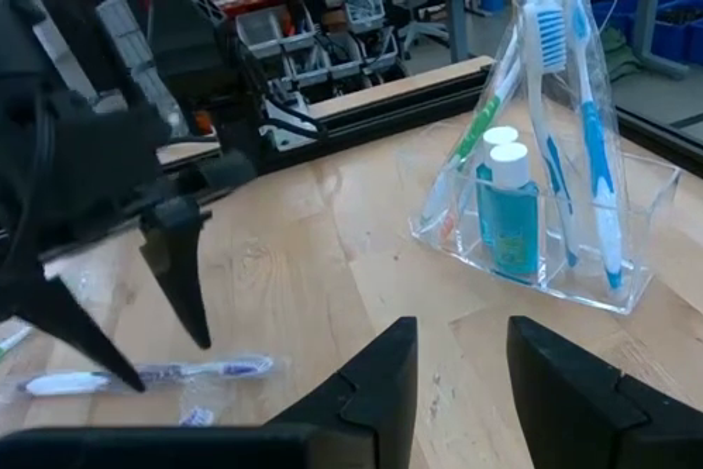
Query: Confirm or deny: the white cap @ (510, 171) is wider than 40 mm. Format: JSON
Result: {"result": false}
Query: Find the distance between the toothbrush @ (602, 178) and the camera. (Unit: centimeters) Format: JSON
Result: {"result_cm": 28.9}
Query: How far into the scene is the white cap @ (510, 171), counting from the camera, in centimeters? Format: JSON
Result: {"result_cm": 27.2}
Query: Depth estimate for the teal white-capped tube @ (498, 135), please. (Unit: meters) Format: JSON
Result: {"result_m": 0.288}
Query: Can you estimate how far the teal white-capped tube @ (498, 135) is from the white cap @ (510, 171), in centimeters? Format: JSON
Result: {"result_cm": 3.1}
